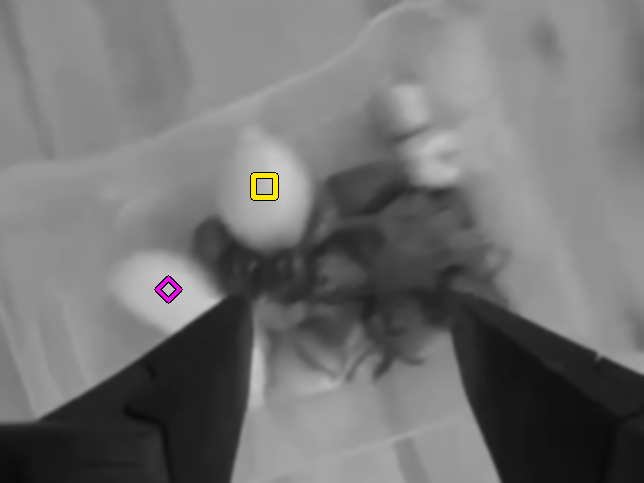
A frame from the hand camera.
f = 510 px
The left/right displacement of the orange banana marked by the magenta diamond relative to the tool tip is 3 inches to the left.
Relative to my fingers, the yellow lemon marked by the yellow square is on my left.
